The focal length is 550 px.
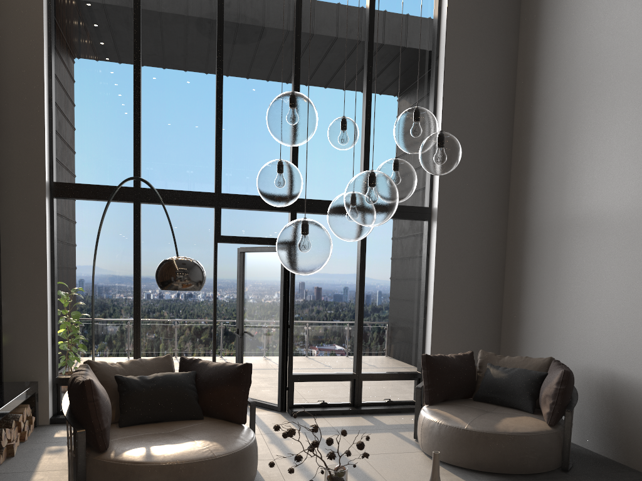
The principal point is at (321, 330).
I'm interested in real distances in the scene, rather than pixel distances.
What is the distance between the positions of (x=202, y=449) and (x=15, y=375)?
2.96 meters

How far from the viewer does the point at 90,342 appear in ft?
19.7

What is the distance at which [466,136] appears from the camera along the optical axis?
6.55 m

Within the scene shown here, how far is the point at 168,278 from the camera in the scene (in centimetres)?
342

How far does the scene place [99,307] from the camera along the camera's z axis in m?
5.99

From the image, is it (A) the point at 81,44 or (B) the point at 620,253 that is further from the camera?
(A) the point at 81,44

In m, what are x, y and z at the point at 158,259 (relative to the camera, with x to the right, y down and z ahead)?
(-1.81, -0.78, 6.09)

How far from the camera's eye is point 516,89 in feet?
21.8

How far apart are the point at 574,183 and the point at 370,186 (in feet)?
13.9

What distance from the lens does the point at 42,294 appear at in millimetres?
5591

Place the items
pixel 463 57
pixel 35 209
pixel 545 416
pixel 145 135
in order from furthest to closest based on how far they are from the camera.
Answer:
pixel 463 57
pixel 145 135
pixel 35 209
pixel 545 416

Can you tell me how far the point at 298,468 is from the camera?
4620mm

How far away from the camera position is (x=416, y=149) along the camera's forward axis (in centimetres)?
267

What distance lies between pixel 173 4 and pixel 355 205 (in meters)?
4.96

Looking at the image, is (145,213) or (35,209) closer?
(35,209)

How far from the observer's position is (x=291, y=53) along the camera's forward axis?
6230mm

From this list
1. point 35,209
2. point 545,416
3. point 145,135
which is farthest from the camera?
point 145,135

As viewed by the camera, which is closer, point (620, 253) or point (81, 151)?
point (620, 253)

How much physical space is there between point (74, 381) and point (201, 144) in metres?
3.36

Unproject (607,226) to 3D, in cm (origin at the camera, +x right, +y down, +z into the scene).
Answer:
(272, -98, 520)

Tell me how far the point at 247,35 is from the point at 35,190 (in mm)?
2840

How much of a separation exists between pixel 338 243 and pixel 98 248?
271cm

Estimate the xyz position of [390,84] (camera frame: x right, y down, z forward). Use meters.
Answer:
(0.83, -2.93, 6.55)
